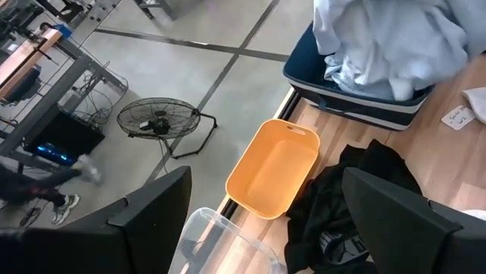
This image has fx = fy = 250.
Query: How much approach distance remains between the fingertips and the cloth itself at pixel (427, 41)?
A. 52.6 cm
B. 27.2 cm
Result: B
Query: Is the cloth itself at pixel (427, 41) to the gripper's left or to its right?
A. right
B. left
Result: A
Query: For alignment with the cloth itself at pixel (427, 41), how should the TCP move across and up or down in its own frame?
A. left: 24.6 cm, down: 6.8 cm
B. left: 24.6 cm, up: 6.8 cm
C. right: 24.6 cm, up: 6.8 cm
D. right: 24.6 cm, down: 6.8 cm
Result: C
